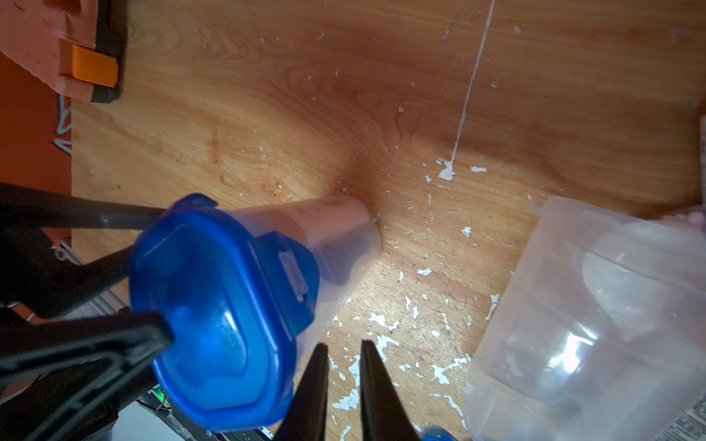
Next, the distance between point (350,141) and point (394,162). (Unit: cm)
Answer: 4.2 centimetres
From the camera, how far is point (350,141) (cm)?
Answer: 21.5 centimetres
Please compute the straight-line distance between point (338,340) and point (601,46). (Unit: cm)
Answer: 28.1 centimetres
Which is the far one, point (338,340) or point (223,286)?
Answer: point (338,340)
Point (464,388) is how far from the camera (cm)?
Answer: 20.3 centimetres
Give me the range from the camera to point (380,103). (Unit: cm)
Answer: 20.0 centimetres
